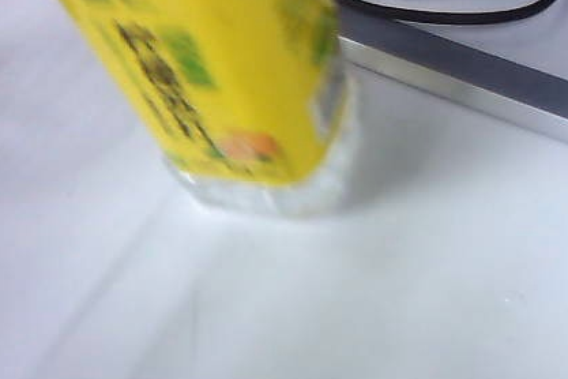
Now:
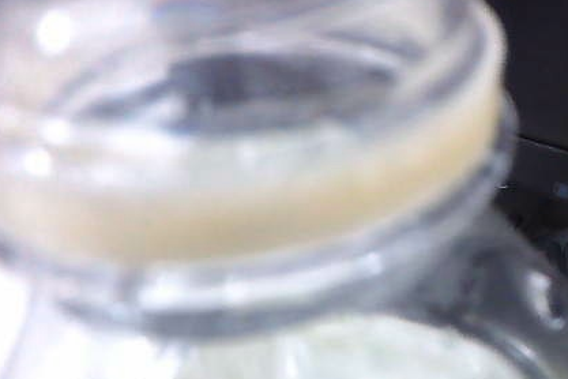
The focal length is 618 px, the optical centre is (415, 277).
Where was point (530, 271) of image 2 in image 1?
out of view
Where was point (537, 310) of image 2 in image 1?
out of view
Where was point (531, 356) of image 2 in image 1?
out of view
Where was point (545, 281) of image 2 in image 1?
out of view
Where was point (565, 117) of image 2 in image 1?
out of view
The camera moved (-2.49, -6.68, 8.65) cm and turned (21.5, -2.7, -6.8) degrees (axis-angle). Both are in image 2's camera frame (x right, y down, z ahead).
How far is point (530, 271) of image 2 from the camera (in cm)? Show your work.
In image 1: out of view, so can't triangulate
Depth by eye ~ 20.3 cm
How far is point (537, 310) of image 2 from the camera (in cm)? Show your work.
In image 1: out of view, so can't triangulate
Depth by eye ~ 19.4 cm
